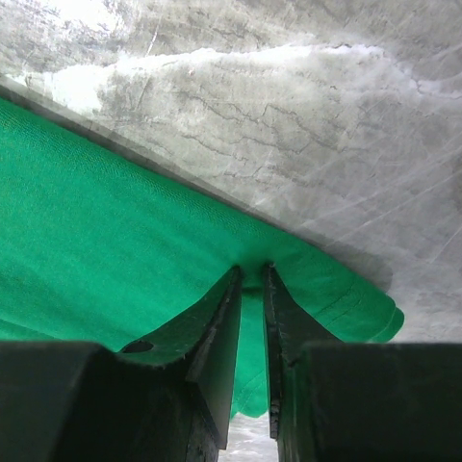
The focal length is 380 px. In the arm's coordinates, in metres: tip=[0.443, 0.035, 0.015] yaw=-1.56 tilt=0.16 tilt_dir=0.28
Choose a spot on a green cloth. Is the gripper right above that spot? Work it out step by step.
Green cloth: pixel (76, 244)
Going straight down, the gripper lands at: (251, 276)
Offset right in the picture ≈ -0.067 m
Offset up in the picture ≈ 0.014 m
Picture right, in the arm's axes = (cos(yaw), sin(yaw)) = (cos(-1.56), sin(-1.56)) = (0.011, -1.000)
Picture up, in the arm's axes = (-sin(yaw), cos(yaw)) = (1.000, 0.011)
Move = offset right × picture right + offset up × picture up = -0.067 × (0.011, -1.000) + 0.014 × (1.000, 0.011) = (0.013, 0.067) m
New position = tip + move = (0.443, 0.035) + (0.013, 0.067) = (0.456, 0.102) m
Distance to move = √(0.013² + 0.067²) = 0.068 m
Lined up (within 0.02 m)? 0.068 ≥ 0.02, so no
